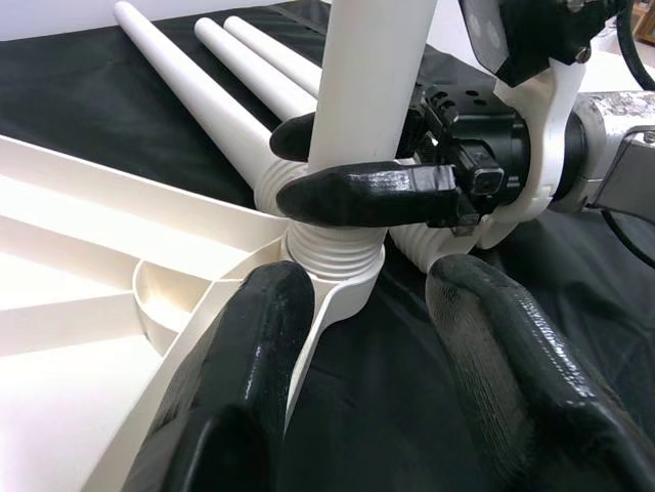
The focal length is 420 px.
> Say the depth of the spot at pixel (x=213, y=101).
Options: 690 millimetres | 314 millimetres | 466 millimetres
314 millimetres
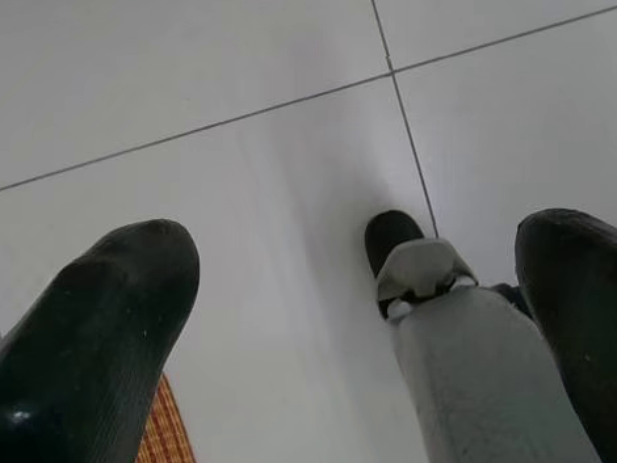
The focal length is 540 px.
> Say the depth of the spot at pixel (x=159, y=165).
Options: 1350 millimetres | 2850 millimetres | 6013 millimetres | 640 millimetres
640 millimetres
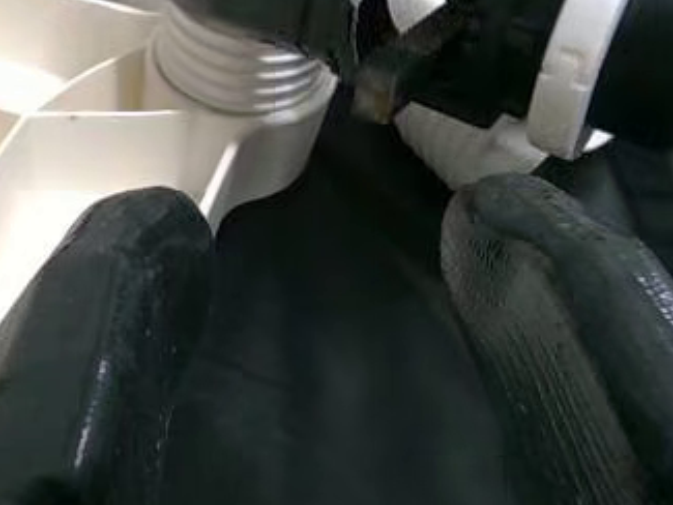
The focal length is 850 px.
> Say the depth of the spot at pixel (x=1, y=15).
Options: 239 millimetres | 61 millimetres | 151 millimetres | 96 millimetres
239 millimetres
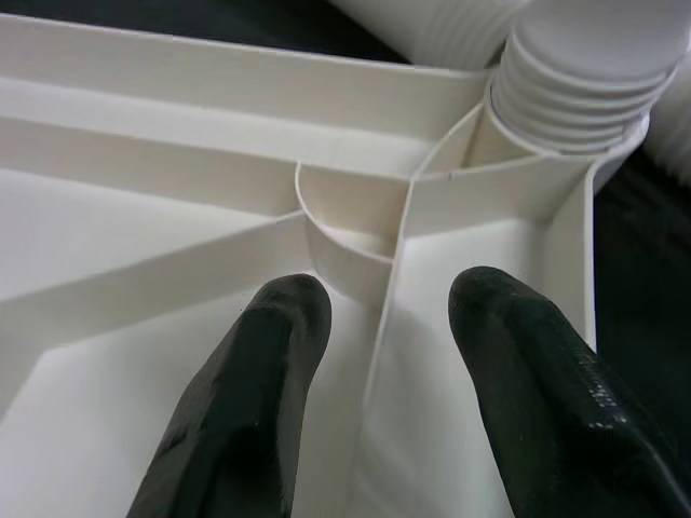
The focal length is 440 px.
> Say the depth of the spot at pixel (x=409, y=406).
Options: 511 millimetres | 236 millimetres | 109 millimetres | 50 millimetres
109 millimetres
